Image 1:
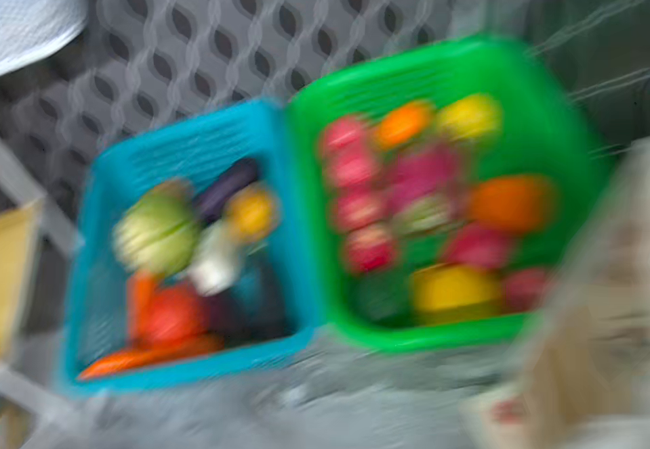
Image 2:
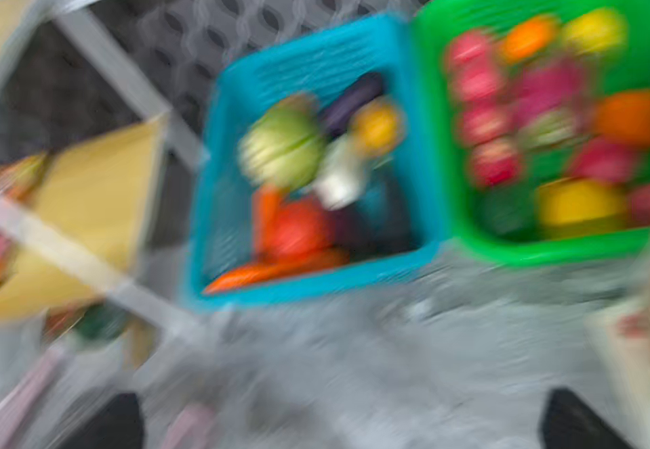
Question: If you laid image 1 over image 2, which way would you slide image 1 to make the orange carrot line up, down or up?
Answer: up

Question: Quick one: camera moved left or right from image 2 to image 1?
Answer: right

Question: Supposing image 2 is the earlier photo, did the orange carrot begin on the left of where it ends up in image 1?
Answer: no

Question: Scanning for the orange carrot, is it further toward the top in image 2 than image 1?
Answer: yes

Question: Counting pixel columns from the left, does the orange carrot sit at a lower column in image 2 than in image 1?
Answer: no

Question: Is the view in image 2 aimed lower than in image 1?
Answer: yes

